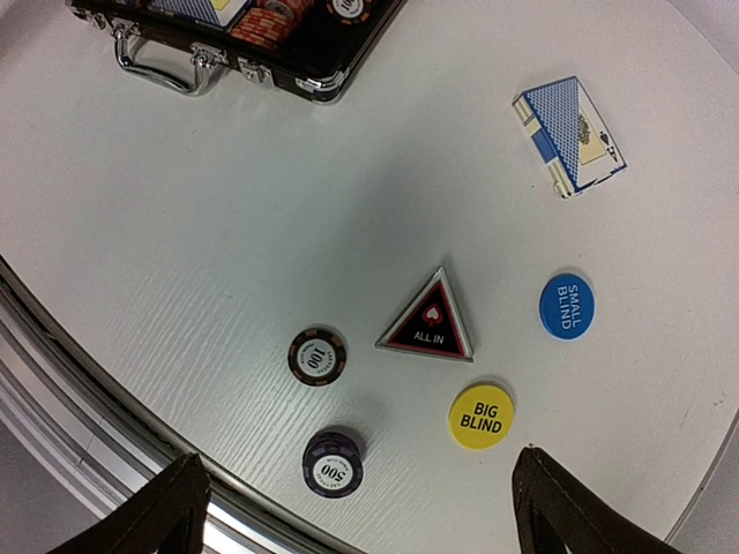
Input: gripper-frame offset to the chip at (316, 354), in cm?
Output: 2.8 cm to the left; 7.7 cm down; 15.6 cm forward
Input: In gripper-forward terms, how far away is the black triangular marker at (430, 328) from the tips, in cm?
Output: 16.4 cm
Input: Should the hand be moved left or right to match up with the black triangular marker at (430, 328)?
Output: right
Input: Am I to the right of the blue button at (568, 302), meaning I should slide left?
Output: no
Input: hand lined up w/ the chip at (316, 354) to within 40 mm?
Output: no
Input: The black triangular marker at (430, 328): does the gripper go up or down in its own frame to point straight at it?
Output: down
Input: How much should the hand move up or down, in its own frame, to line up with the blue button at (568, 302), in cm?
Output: 5.3 cm down
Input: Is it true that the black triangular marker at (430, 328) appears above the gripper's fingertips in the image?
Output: yes
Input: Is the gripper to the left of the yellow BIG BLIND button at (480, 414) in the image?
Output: yes
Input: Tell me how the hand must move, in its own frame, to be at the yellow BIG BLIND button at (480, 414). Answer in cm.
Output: 8.9 cm to the right; 12.0 cm down; 13.4 cm forward
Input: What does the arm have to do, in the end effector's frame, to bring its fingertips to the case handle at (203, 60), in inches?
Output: 4.4 in to the left; 4.8 in up; 9.2 in forward
